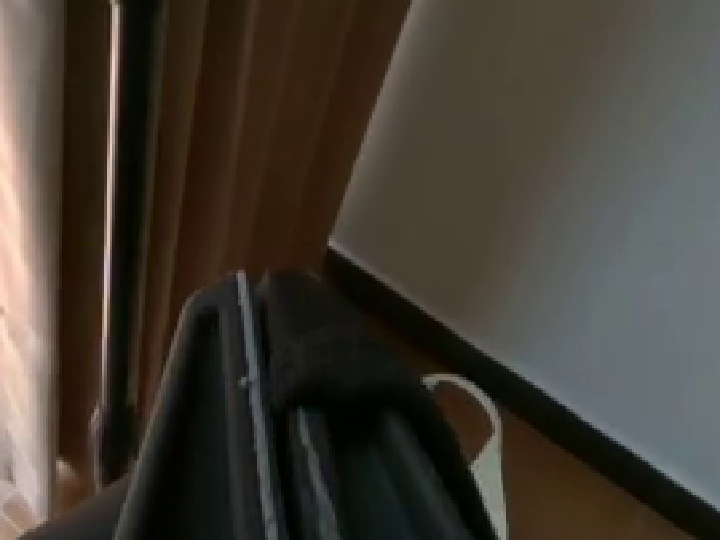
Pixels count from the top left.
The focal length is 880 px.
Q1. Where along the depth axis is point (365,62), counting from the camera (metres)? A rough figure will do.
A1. 1.52

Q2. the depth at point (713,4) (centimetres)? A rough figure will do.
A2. 125

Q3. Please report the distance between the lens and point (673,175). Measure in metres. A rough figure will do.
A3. 1.39

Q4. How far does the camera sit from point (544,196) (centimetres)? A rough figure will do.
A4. 152

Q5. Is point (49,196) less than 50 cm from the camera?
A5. No

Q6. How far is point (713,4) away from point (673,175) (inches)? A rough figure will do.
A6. 10

